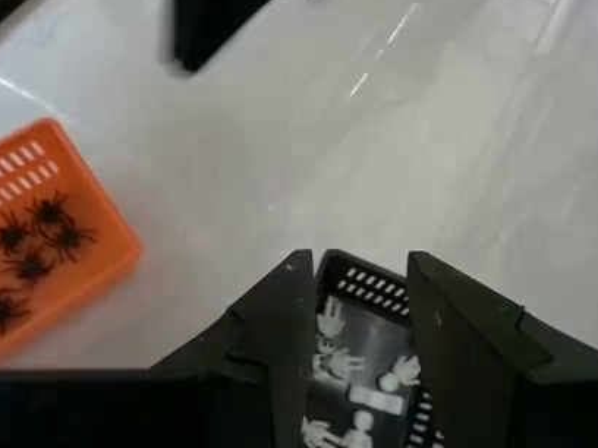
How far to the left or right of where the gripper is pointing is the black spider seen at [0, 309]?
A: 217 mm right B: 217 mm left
B
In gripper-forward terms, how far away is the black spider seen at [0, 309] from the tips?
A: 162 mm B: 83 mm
A
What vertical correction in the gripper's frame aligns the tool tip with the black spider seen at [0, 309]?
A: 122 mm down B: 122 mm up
A
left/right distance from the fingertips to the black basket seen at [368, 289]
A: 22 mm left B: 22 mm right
B
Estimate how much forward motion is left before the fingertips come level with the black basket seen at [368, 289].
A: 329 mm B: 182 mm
B
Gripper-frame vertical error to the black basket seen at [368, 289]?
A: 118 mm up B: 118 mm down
B
